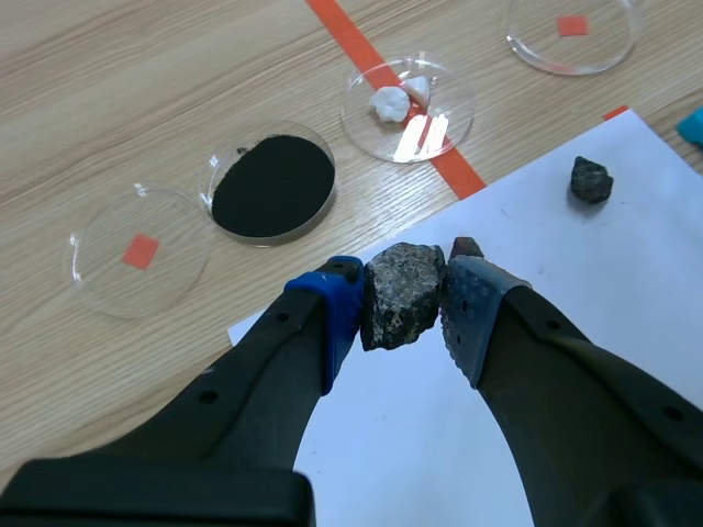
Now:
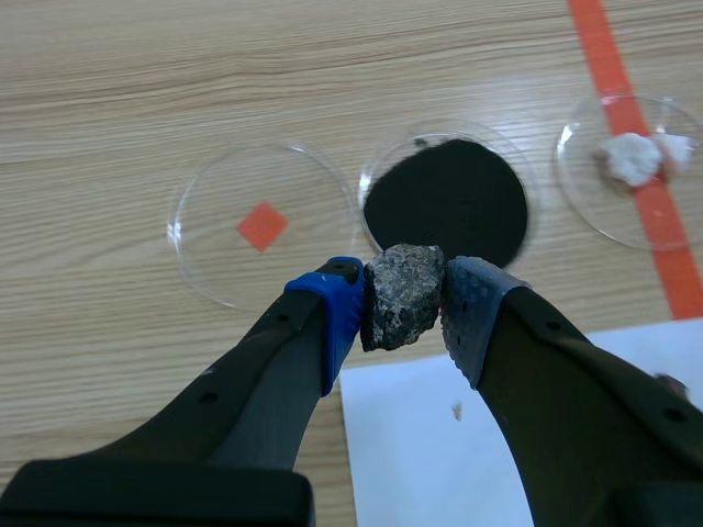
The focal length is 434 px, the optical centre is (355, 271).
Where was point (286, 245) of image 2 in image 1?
[162, 258]
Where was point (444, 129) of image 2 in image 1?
[256, 134]
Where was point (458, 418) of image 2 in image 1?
hidden
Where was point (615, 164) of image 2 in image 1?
[380, 111]
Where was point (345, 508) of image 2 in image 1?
hidden
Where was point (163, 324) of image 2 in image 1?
[84, 349]
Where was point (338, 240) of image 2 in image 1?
[200, 240]
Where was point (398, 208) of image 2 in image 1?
[236, 200]
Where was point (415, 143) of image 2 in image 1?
[238, 152]
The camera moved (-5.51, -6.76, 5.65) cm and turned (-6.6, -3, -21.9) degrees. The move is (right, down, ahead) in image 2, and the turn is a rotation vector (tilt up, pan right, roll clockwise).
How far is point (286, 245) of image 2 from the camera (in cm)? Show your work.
Match in image 1: (162, 258)
Lens distortion: small
Corrected for the turn = (162, 258) rotated by (6.6, 3, 21.9) degrees = (213, 142)
Disparity in y = 142 − 245 = -103 px
Pixels from centre = 142 − 271 = -129 px
Depth = (focal length × move down − pixels from centre × move ahead) / disparity = (434 × (-6.76) − (-129) × 5.65) / (-103) = (-2933.84 − (-728.85)) / (-103) = -2204.99 / (-103) = 21.4 cm
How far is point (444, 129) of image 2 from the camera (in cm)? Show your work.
Match in image 1: (256, 134)
Lens distortion: small
Corrected for the turn = (256, 134) rotated by (6.6, 3, 21.9) degrees = (345, 55)
Disparity in x = 345 − 444 = -99 px
Pixels from centre = 345 − 355 = -10 px
Depth = (focal length × move right − pixels from centre × move ahead) / disparity = (434 × (-5.51) − (-10) × 5.65) / (-99) = (-2391.34 − (-56.5)) / (-99) = -2334.84 / (-99) = 23.6 cm
